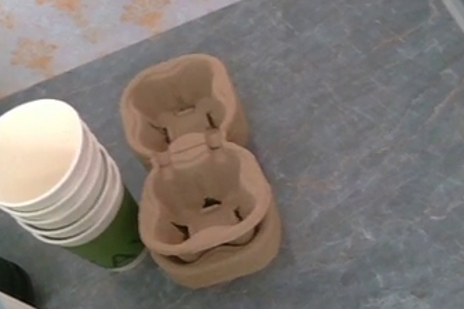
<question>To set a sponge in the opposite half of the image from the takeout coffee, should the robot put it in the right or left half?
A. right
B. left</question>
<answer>A</answer>
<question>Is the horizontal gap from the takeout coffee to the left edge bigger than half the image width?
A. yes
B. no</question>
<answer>B</answer>
